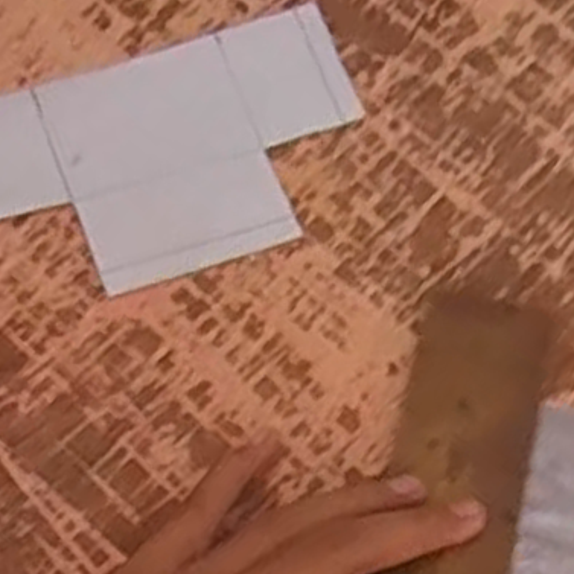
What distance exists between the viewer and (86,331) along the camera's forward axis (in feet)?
1.376

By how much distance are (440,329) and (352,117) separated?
107 mm

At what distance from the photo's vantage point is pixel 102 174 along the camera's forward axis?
1.498 ft

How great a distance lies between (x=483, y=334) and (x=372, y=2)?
0.172 m

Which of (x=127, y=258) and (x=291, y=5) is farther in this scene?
(x=291, y=5)

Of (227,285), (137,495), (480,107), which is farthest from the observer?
(480,107)

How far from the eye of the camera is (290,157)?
0.462 meters

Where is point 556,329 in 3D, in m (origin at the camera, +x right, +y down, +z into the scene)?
(0.103, 0.016, 0.424)

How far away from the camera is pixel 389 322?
16.72 inches

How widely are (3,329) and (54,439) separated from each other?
0.165 feet

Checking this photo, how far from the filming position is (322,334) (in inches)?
16.59

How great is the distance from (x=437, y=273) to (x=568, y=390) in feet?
0.225

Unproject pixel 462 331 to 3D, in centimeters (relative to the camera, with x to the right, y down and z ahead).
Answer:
(6.7, 1.7, 42.0)

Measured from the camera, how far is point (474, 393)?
403 mm

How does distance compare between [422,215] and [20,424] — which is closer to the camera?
[20,424]

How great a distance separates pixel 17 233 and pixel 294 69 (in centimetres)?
13.8

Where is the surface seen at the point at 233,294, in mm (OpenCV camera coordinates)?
(-20, 3, 428)

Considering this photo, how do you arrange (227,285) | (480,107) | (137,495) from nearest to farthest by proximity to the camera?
(137,495) → (227,285) → (480,107)

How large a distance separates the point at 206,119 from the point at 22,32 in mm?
93

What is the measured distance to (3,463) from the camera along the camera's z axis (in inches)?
15.44

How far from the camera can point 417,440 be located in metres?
0.391

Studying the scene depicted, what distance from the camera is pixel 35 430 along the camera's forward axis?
399 mm
